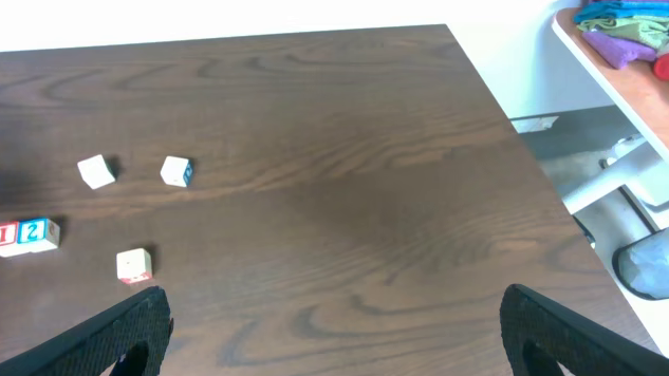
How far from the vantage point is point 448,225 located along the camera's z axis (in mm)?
528

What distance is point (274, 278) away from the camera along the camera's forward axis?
0.45m

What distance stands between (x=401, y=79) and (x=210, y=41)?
1.228 feet

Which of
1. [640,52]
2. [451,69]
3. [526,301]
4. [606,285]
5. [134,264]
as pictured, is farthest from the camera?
[640,52]

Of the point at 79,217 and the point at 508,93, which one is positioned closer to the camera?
the point at 79,217

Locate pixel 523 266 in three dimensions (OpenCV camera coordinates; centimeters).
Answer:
(28.2, 11.7, 51.3)

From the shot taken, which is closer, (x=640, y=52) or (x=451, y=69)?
(x=451, y=69)

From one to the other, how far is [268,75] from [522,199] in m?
0.49

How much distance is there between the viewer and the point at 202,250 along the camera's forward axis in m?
0.45

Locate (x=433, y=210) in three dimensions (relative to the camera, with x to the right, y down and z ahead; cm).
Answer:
(15.5, 3.5, 53.7)

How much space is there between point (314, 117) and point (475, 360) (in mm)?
433

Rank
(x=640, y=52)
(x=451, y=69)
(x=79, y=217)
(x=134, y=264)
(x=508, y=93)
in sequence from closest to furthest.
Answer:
(x=134, y=264) → (x=79, y=217) → (x=451, y=69) → (x=640, y=52) → (x=508, y=93)

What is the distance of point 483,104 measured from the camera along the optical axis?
0.67 meters

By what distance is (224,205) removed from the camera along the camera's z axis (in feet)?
1.61

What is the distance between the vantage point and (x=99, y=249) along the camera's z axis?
17.15 inches

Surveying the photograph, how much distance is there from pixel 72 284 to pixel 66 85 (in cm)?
34.4

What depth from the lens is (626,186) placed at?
1722 millimetres

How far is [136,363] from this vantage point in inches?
3.37

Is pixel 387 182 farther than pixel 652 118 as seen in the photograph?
No

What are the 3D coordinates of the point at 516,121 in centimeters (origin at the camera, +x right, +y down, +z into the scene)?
(71.2, -25.9, 134.4)

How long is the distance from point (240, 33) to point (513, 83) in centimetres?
88.5

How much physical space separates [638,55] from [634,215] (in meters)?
1.25

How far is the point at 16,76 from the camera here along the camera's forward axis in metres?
0.55
